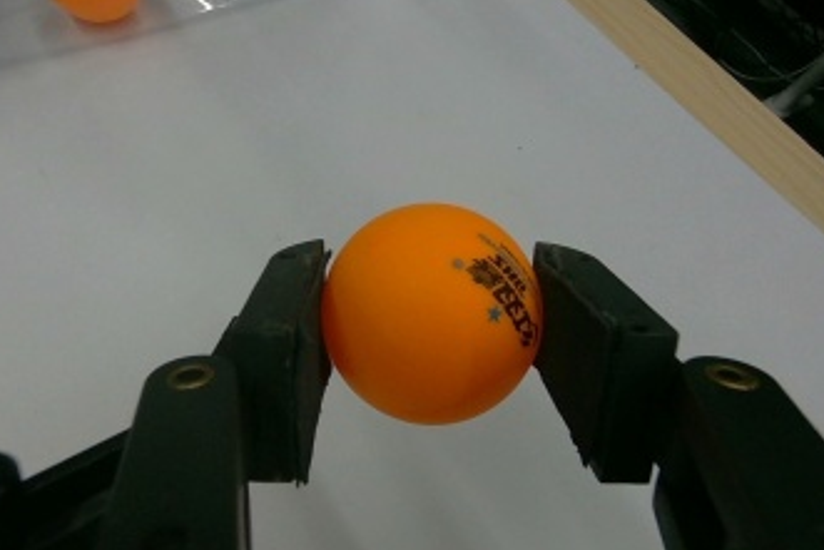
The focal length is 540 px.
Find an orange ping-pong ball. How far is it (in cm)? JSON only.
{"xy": [431, 317], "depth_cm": 8.1}
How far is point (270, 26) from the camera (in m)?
0.262
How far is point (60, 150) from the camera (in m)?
0.206
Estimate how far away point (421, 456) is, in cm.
18.0
